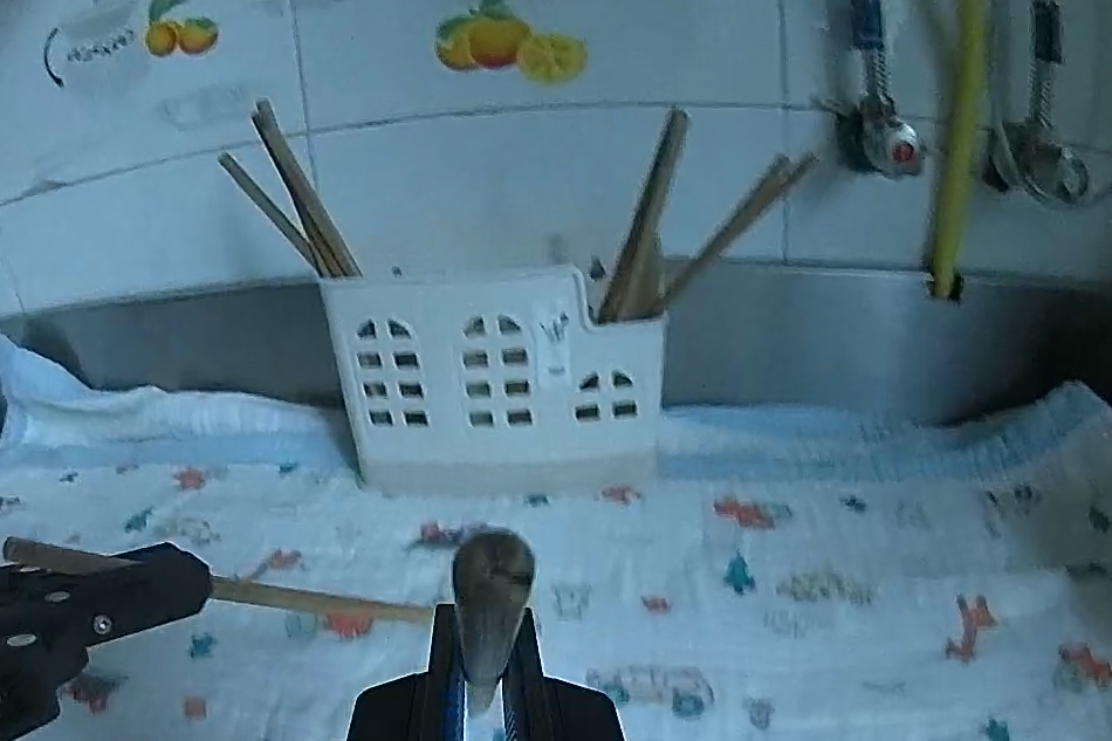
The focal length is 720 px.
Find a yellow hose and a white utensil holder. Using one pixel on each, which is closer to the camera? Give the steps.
Yellow hose: pixel (966, 23), depth ≈ 31.7 cm
White utensil holder: pixel (478, 383), depth ≈ 40.4 cm
Compare the depths: 31.7 < 40.4
Closer to the camera: yellow hose
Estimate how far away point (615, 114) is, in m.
0.43
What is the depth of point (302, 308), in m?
0.51
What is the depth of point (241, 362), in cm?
54.2
